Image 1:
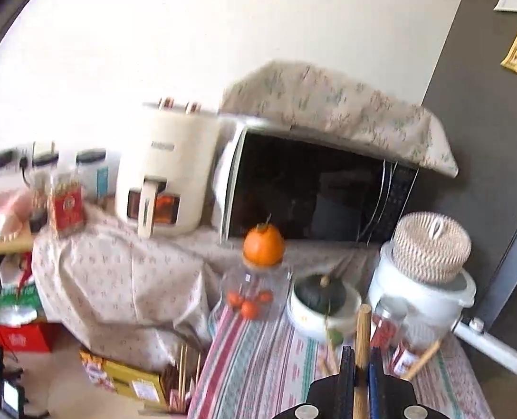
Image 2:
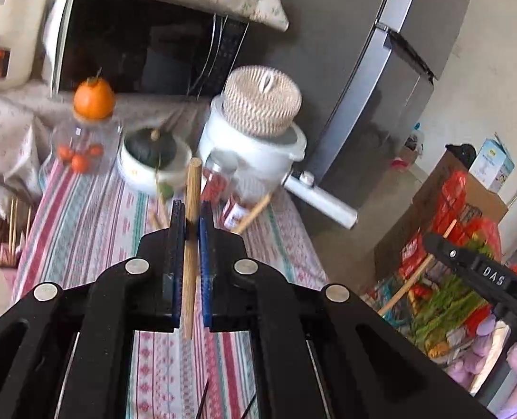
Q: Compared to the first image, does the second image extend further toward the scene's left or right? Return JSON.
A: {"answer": "right"}
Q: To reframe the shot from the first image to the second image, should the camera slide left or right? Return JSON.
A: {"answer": "right"}
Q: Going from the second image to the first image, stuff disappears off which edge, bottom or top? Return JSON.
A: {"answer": "bottom"}
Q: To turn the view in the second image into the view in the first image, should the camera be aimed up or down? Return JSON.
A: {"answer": "up"}
